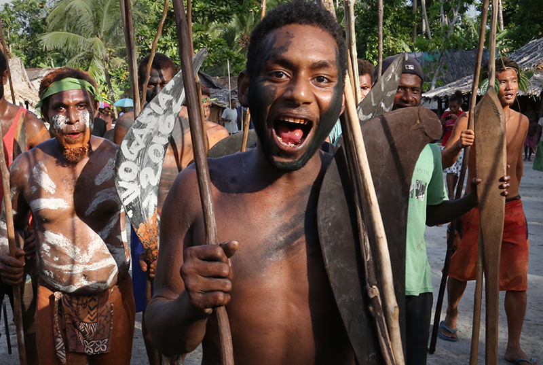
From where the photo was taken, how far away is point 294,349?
4.43ft

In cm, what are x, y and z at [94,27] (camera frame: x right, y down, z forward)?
(-832, -728, 2453)

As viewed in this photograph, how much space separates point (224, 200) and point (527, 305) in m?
4.13

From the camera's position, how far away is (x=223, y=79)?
25266 mm

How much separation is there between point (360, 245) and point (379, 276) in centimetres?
9

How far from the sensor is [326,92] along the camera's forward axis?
1332mm

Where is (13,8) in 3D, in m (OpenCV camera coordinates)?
(-17.92, -12.06, 36.19)

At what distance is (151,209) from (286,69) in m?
1.17

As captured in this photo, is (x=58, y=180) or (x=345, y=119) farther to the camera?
(x=58, y=180)

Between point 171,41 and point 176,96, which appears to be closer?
point 176,96

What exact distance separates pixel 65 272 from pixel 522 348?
3229 mm

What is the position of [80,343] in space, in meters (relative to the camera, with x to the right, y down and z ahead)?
(-0.96, 0.81, 2.62)

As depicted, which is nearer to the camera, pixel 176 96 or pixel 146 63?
pixel 176 96

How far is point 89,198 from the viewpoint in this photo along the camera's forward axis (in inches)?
105

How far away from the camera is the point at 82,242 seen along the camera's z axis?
8.70 feet

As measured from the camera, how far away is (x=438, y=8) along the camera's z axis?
1539 centimetres

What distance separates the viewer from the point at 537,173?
13.3 meters

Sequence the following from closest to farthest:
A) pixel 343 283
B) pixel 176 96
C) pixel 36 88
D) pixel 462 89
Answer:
pixel 343 283, pixel 176 96, pixel 462 89, pixel 36 88

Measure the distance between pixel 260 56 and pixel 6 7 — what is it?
39042 millimetres

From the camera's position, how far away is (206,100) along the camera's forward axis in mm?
5129

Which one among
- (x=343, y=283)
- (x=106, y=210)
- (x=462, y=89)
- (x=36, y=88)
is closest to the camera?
(x=343, y=283)

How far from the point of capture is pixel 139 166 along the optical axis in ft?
7.38

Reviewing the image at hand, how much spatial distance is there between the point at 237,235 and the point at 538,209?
8811mm
